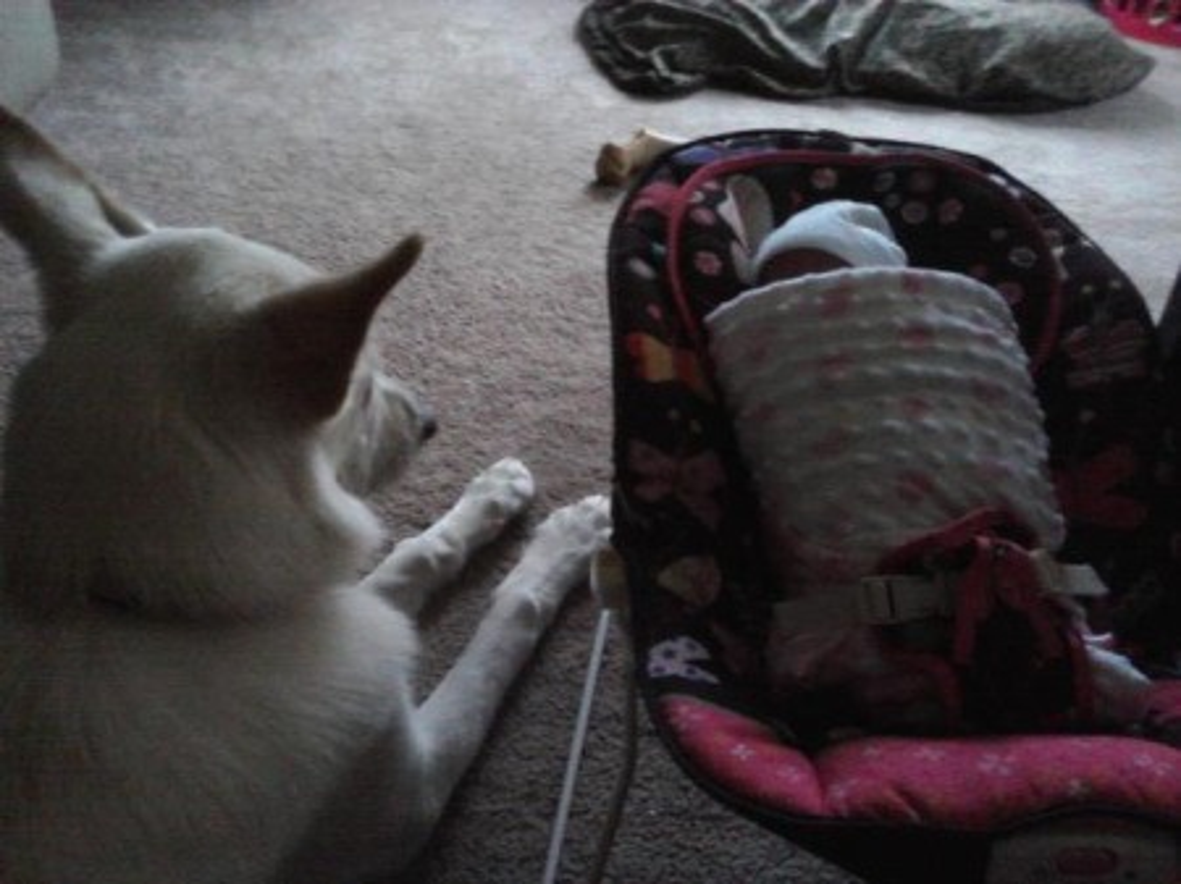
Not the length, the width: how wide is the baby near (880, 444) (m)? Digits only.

0.21

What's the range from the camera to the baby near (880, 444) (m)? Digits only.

1.33

